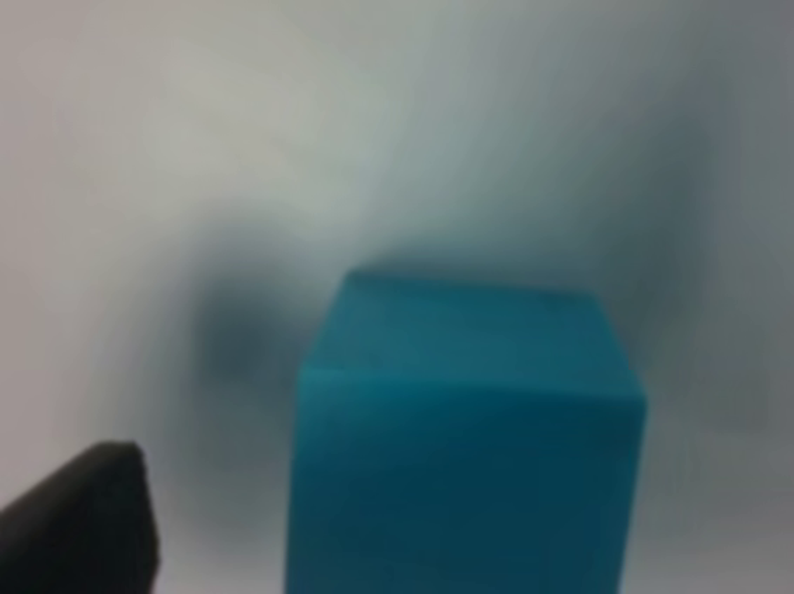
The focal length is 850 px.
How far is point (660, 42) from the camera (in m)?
0.130
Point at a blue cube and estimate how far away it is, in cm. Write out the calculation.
Position in the image: (472, 415)
Edge pixels: (296, 431), (638, 458)
Size in the image = sqrt((638 - 296)**2 + (458 - 431)**2) = 343 px
Real size ~ 4.2 cm
Depth = focal length * real size / size in the image = 850 * 4.2 / 343 = 10.4 cm
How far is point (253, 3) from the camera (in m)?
0.128
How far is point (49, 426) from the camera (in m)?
0.140
